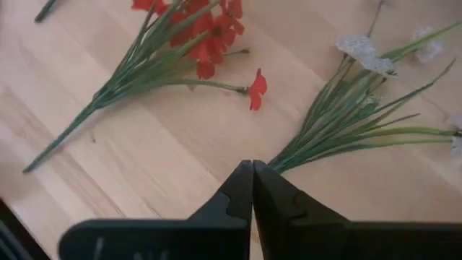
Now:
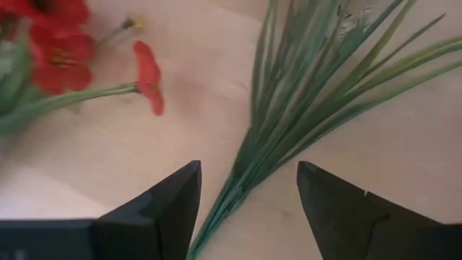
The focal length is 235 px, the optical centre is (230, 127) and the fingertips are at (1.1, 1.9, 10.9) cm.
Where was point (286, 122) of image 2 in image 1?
[317, 139]
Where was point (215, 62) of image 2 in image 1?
[286, 91]
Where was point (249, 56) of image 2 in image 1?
[307, 95]
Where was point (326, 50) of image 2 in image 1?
[353, 109]
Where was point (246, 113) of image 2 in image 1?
[295, 126]
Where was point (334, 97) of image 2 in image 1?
[349, 136]
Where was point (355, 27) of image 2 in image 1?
[372, 103]
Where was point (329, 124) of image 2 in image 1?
[340, 149]
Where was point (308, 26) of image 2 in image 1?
[348, 92]
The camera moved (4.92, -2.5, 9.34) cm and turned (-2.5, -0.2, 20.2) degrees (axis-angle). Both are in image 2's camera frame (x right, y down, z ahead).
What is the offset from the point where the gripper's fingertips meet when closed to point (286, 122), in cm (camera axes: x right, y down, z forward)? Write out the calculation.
In image 1: (317, 139)
Lens distortion: small
With the camera's turn undone = (317, 139) rotated by (2.5, 0.2, -20.2) degrees = (315, 98)
Parallax in x = 315 − 286 = 29 px
Pixels from centre = 315 − 230 = 85 px
Depth = (focal length × move right − pixels from centre × move ahead) ÷ parallax = (235 × 4.92 − 85 × 9.34) ÷ 29 = (1156.2 − 793.9) ÷ 29 = 362.3 ÷ 29 = 12.5 cm
Right of the camera = (x − centre x) × depth ÷ focal length = (286 − 230) × 12.5 ÷ 235 = 3.0 cm
Down from the camera = (y − centre y) × depth ÷ focal length = (122 − 127) × 12.5 ÷ 235 = -0.3 cm
From the fingertips = (right, down, depth) − fingertips = (3.0, -0.3, 12.5) − (1.1, 1.9, 10.9) = (1.9, -2.2, 1.6) cm
Would closing now pinch that exact spot? no
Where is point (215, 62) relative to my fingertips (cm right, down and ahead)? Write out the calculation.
In image 1: (286, 91)
Lens distortion: small
With the camera's turn undone = (286, 91) rotated by (2.5, 0.2, -20.2) degrees = (270, 63)
Parallax in x = 270 − 215 = 55 px
Pixels from centre = 270 − 230 = 40 px
Depth = (focal length × move right − pixels from centre × move ahead) ÷ parallax = (235 × 4.92 − 40 × 9.34) ÷ 55 = (1156.2 − 373.6) ÷ 55 = 782.6 ÷ 55 = 14.2 cm
Right of the camera = (x − centre x) × depth ÷ focal length = (215 − 230) × 14.2 ÷ 235 = -0.9 cm
Down from the camera = (y − centre y) × depth ÷ focal length = (62 − 127) × 14.2 ÷ 235 = -3.9 cm
From the fingertips = (right, down, depth) − fingertips = (-0.9, -3.9, 14.2) − (1.1, 1.9, 10.9) = (-2.0, -5.8, 3.3) cm
Would closing now pinch that exact spot? no
